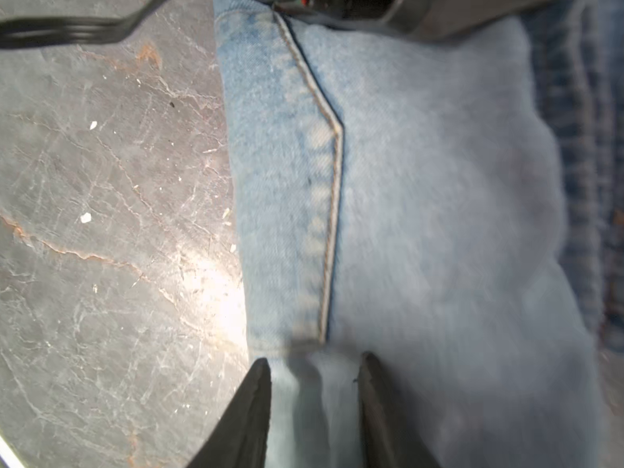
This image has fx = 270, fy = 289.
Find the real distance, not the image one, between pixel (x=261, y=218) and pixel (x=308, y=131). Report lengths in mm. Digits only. 36
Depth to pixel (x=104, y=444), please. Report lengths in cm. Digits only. 11.6
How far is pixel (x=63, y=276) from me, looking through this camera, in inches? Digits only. 4.4
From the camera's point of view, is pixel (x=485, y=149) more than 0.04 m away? Yes.
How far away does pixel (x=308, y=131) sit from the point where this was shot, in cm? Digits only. 9.5
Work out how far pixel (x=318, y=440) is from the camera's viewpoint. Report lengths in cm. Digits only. 8.9
